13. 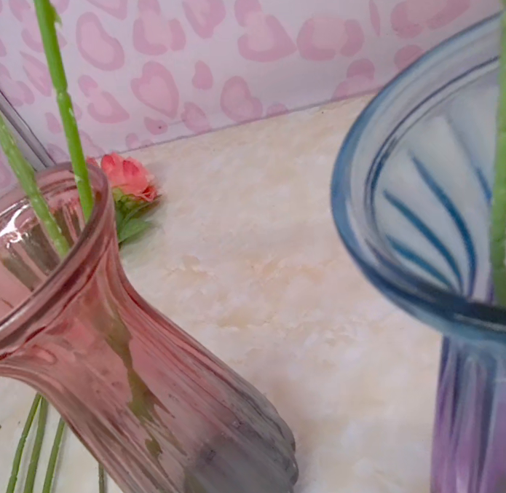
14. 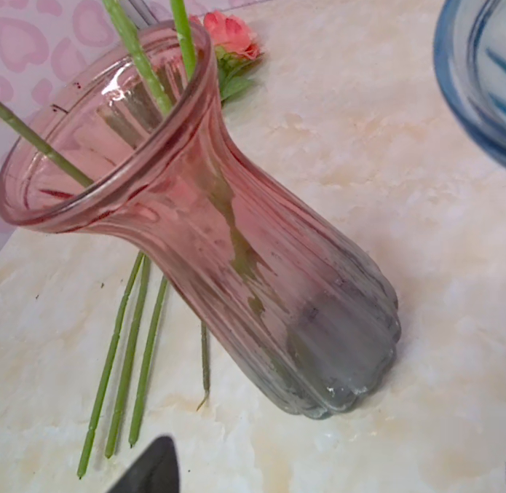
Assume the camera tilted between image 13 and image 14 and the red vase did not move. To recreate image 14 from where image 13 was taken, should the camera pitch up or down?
down
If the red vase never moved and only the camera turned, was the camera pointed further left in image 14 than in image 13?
yes
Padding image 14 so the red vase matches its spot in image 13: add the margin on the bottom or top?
top
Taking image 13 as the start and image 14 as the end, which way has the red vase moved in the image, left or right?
right
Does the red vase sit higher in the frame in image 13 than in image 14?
no
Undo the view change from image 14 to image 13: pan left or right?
left
